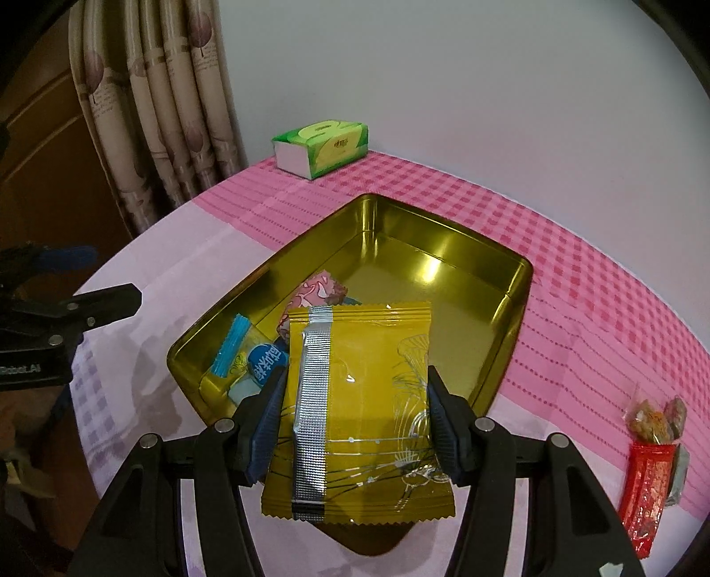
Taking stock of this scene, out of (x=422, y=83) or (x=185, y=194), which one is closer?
(x=422, y=83)

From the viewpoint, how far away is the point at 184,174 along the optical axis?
62.9 cm

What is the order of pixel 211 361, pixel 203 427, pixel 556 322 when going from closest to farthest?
pixel 203 427
pixel 211 361
pixel 556 322

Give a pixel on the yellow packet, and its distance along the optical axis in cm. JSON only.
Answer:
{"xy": [359, 413], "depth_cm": 9.1}

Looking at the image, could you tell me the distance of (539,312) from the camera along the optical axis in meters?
0.213

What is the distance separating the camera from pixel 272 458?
3.13 inches

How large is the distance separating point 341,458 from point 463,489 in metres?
0.110

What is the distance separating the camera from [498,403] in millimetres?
167

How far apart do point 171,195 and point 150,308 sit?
1.945 feet

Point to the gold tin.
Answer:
[510,320]

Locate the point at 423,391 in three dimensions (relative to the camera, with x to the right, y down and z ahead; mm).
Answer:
(26, 34, 96)

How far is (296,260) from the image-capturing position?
0.217 metres

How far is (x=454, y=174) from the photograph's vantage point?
1.254 feet

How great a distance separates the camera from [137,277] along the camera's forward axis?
0.263 metres

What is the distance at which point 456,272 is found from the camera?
0.244 metres

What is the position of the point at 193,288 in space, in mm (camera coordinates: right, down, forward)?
(-164, -13, 246)

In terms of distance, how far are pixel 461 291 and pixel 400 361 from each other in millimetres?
150

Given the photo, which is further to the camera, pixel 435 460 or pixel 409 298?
pixel 409 298

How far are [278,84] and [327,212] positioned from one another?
439 millimetres
